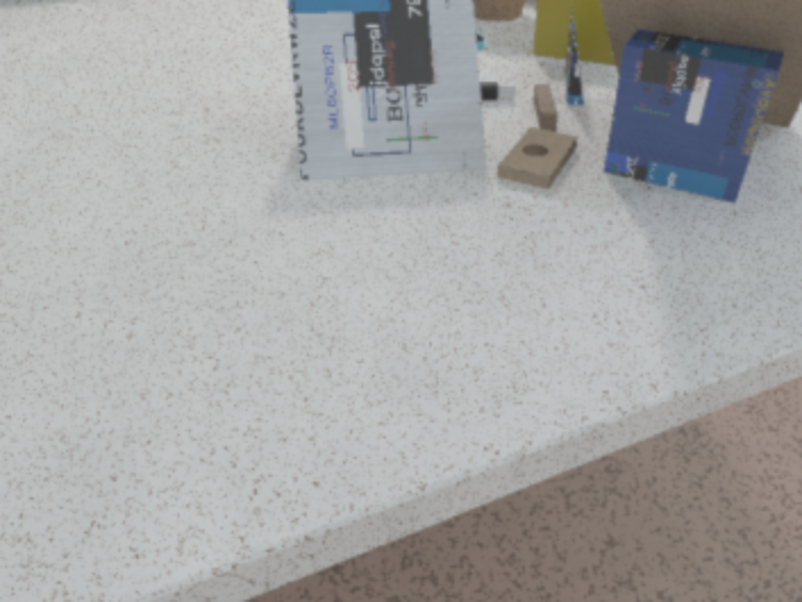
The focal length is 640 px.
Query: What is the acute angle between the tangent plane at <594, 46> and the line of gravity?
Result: ~0 degrees.
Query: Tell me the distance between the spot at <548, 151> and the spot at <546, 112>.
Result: ~0.051 m.
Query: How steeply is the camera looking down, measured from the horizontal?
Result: ~42 degrees.
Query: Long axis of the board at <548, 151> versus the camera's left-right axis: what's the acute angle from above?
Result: ~61 degrees.
